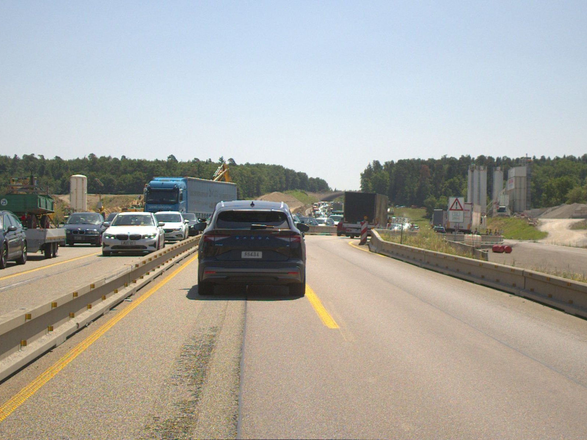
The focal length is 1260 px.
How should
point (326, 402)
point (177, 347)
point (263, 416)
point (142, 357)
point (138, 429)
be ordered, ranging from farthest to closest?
point (177, 347), point (142, 357), point (326, 402), point (263, 416), point (138, 429)

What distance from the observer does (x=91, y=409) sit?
9411 millimetres

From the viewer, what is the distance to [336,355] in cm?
1293

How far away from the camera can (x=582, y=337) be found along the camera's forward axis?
15980mm

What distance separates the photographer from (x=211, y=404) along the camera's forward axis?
9.48m

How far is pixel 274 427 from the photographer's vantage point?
8.59 m

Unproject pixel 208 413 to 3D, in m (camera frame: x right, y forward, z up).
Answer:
(-0.62, 9.16, -1.40)

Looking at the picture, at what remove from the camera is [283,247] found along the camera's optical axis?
19959 mm

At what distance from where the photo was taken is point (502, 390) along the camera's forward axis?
426 inches

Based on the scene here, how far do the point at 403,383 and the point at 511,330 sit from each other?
5602 millimetres

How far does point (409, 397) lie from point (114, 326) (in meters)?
6.42

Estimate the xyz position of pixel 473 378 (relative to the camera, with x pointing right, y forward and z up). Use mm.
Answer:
(1635, 11448, -1436)

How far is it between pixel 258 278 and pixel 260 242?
57cm

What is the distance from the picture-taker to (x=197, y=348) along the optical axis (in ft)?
43.9

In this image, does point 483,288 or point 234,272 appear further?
point 483,288

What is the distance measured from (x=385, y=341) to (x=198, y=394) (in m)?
4.76

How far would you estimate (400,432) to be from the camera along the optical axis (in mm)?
8573

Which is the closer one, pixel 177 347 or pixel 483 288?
pixel 177 347

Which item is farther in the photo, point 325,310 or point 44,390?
point 325,310

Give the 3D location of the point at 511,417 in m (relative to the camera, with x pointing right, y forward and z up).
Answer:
(1.63, 9.40, -1.47)

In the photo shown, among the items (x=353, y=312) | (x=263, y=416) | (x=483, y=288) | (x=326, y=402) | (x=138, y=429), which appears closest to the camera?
(x=138, y=429)

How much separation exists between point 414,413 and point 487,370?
2.82 m

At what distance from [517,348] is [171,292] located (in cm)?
895
